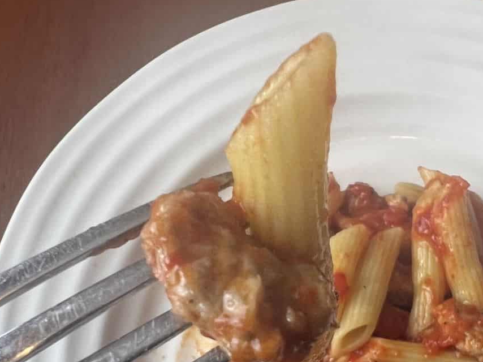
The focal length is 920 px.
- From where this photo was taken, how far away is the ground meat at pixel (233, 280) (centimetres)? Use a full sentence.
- The ground meat at pixel (233, 280) appears at a camera distance of 12.6 cm.
